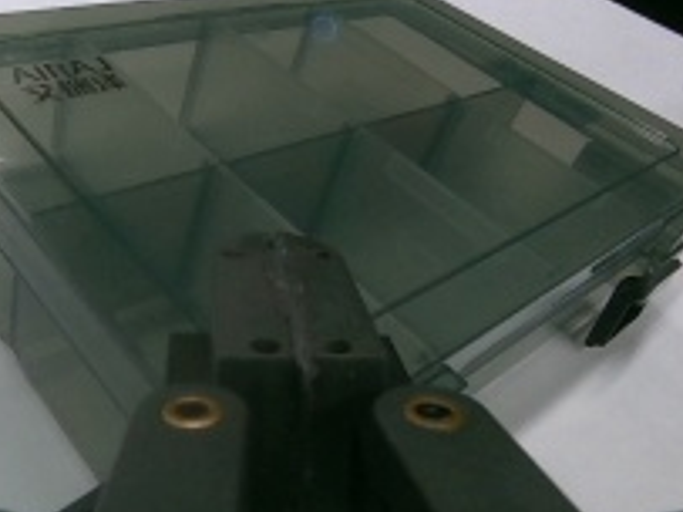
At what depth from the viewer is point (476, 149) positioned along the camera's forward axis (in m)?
0.21

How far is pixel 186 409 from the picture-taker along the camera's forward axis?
72 millimetres

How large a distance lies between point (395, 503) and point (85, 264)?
0.256 ft

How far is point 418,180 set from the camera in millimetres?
187

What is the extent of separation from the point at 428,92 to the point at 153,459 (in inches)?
7.28

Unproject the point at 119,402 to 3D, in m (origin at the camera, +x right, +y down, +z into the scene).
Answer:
(-0.029, 0.020, 0.094)

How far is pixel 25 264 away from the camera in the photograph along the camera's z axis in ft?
0.41

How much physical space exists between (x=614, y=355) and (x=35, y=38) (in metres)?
0.18

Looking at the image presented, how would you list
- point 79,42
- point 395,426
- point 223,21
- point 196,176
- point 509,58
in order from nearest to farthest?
point 395,426 < point 196,176 < point 79,42 < point 223,21 < point 509,58

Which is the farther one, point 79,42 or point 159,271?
point 79,42

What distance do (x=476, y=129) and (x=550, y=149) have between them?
0.068ft

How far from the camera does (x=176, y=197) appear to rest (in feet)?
0.49

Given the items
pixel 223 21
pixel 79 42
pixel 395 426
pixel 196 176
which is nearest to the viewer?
pixel 395 426

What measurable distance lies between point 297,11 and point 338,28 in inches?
0.59

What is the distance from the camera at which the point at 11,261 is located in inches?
5.03

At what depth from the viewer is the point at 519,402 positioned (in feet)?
0.66

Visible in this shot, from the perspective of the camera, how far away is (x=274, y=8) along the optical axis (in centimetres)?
24.1

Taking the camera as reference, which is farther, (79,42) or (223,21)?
(223,21)

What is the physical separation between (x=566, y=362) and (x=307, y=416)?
0.16 m

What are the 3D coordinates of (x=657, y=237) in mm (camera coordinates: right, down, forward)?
(80, -5, 208)

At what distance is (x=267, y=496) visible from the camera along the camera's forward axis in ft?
0.26

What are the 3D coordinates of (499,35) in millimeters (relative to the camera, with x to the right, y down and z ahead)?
(53, -77, 270)
